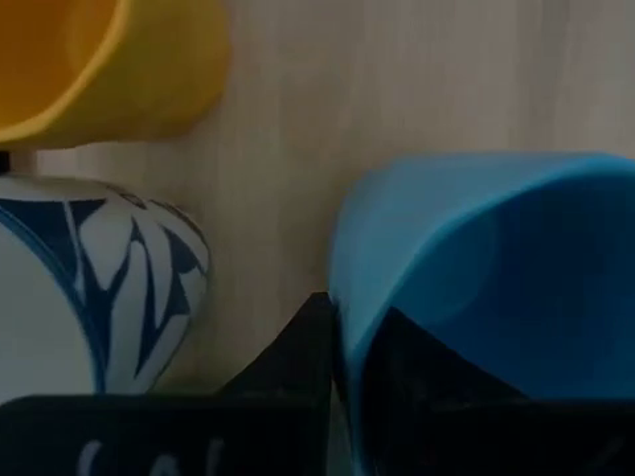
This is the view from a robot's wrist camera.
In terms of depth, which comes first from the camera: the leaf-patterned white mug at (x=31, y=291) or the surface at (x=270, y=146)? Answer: Should be the leaf-patterned white mug at (x=31, y=291).
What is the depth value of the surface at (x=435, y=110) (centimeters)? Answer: Roughly 17.5 cm from the viewpoint.
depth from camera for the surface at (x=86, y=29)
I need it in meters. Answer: Roughly 0.178 m.
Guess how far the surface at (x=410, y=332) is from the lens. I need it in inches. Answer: Estimated at 3.2 in.
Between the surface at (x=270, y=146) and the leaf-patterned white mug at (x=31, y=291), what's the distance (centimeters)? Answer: The distance is about 12.2 cm.
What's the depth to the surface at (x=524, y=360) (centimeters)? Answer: 13.8 cm or so.
